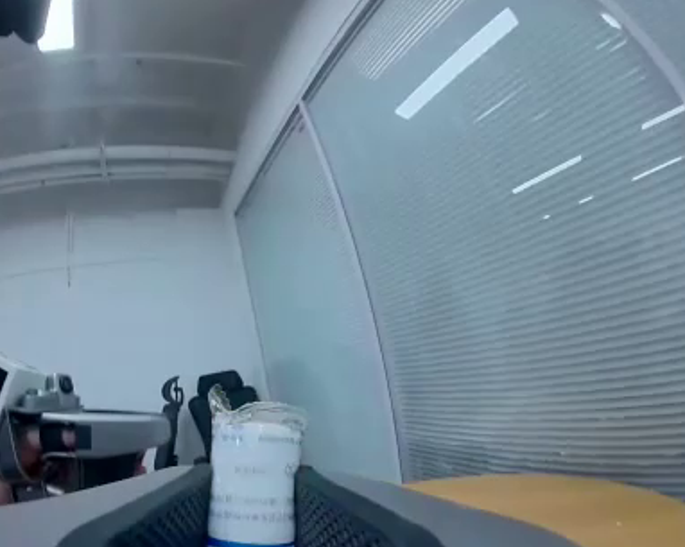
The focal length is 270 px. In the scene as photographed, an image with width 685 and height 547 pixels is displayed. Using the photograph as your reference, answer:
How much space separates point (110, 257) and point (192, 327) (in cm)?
86.8

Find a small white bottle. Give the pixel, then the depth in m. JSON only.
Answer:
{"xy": [251, 526], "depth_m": 0.060}

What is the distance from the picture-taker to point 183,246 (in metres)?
1.966

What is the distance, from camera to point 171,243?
6.281 feet

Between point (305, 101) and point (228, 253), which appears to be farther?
point (228, 253)

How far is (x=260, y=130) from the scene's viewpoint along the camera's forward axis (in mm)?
1690

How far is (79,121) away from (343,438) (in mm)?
3054

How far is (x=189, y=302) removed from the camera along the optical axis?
1831mm

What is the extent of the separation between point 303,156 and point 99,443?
1.479 m

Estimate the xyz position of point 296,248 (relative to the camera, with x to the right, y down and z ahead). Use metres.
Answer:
(-0.242, -0.140, 1.487)

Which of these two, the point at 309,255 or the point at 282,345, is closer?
the point at 309,255

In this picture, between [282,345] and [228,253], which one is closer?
[282,345]

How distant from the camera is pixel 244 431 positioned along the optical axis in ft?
0.253

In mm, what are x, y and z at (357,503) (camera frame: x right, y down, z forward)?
(9, 67, 66)

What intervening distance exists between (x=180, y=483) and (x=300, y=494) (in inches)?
1.69

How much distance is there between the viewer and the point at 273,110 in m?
1.554

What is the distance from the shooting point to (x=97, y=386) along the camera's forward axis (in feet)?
3.958

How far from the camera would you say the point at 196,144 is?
2.208 metres
